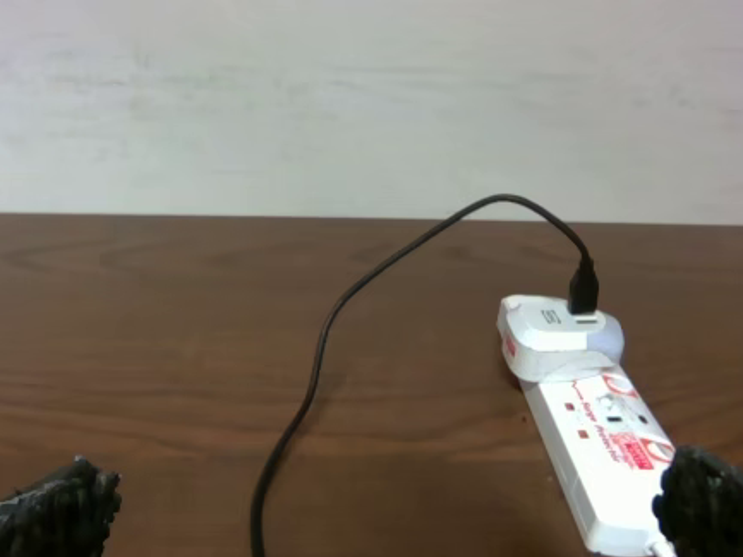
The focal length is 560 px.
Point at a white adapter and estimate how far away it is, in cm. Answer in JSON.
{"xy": [608, 444], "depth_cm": 29.9}
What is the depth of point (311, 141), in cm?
57.6
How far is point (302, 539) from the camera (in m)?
0.276
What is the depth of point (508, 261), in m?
0.540
